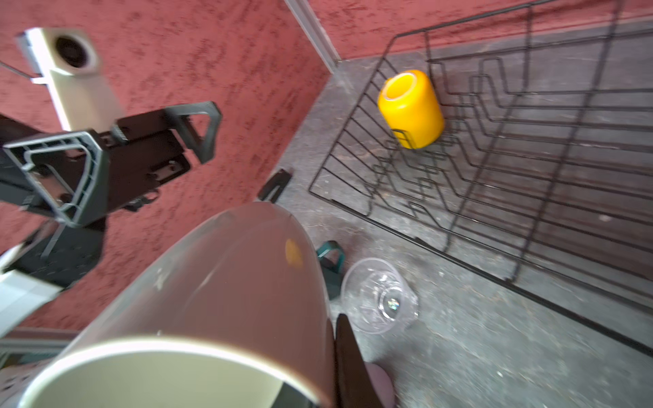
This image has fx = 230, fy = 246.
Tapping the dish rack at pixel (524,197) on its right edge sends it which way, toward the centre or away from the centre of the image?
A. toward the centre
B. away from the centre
A
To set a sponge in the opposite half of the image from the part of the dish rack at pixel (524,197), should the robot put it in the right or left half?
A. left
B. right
A
